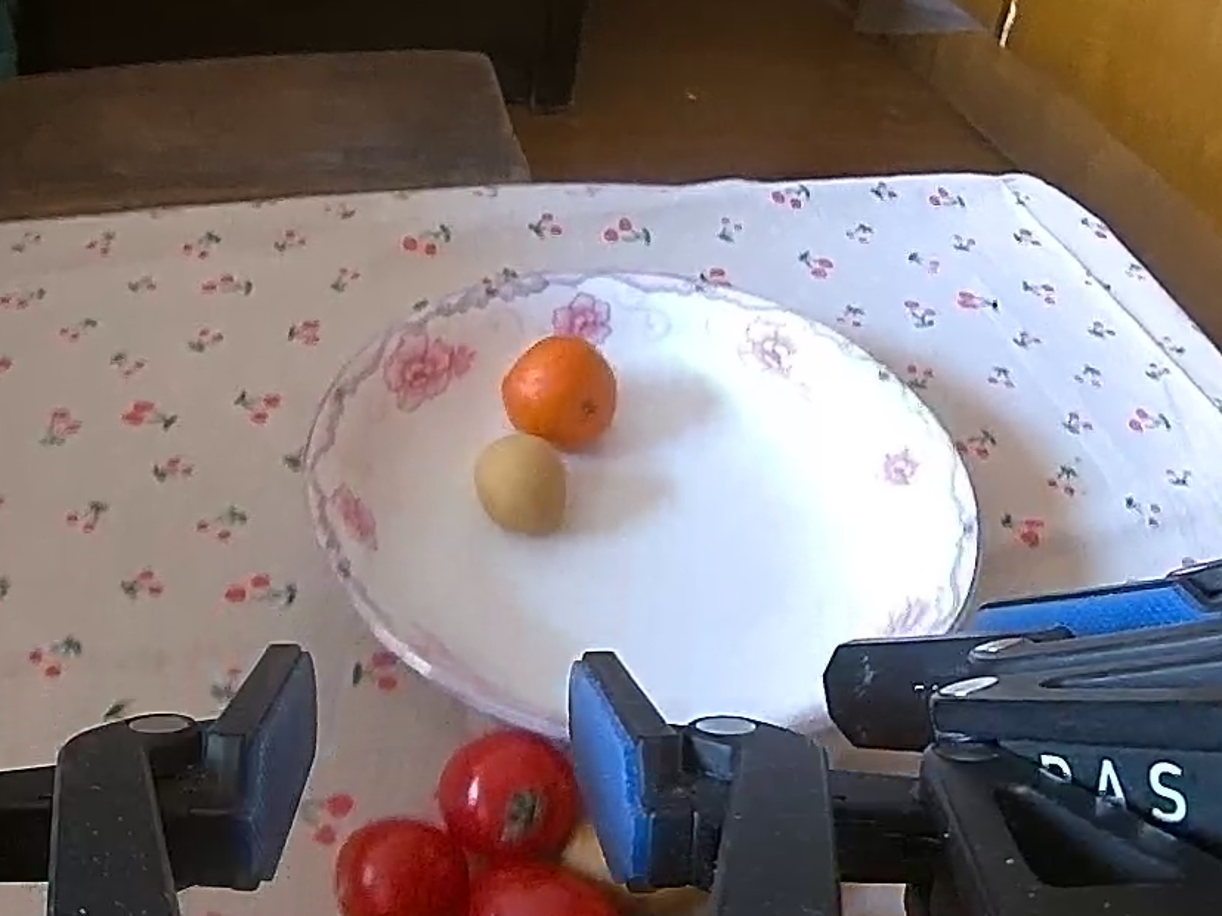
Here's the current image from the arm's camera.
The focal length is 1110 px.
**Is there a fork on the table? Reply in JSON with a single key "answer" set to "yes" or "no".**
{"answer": "no"}

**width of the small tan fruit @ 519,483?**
I'd estimate 2.6cm.

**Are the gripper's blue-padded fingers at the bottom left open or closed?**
They are open, with a gap between them.

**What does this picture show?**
A black gripper with blue pads reaches over a table with a cherry-print cloth, where an orange fruit and a small tan round item sit on a white floral plate and several red, tomato-like items lie in front of it.

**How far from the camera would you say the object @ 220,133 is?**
The depth is 50.8cm.

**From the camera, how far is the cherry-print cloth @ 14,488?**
Looks like 32.3cm.

